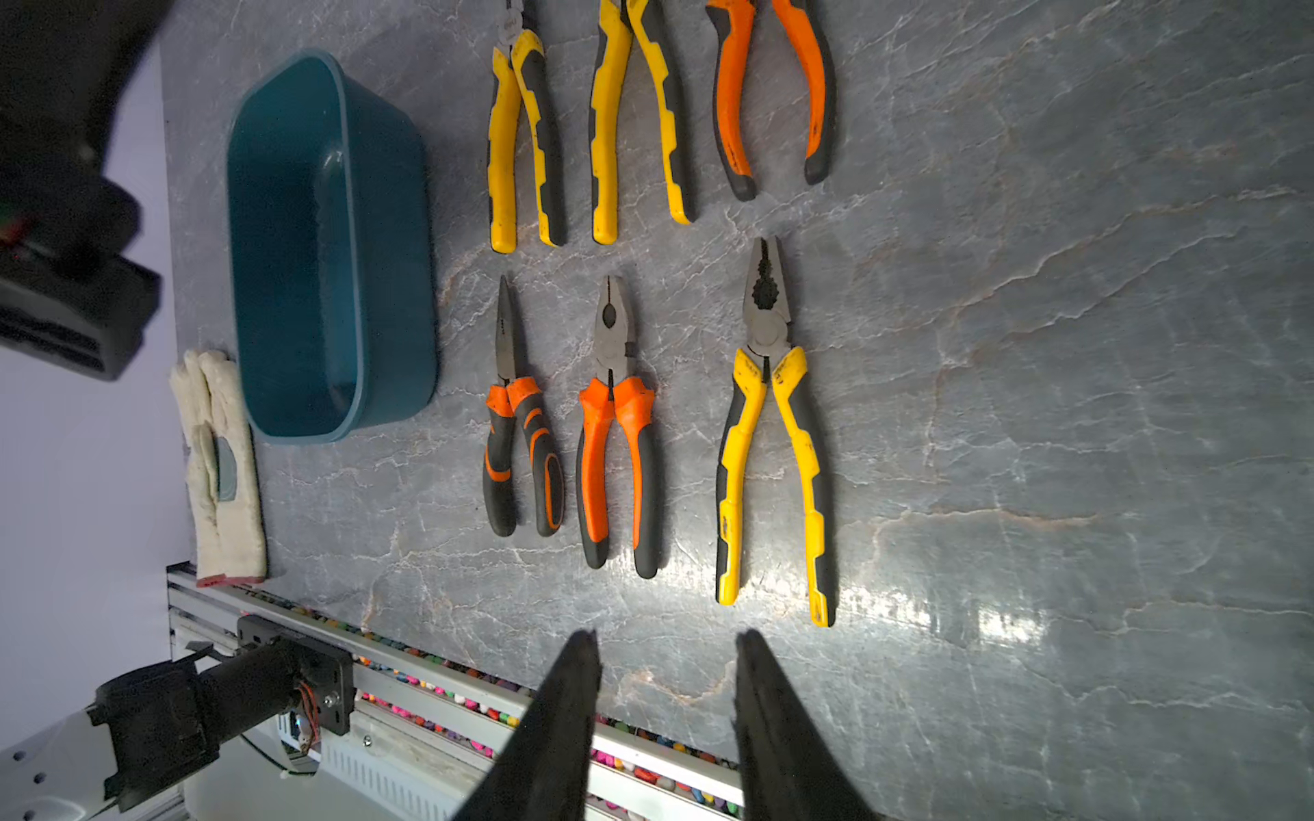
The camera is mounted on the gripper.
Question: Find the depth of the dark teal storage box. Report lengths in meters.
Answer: 0.396 m

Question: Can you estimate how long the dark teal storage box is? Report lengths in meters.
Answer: 0.236 m

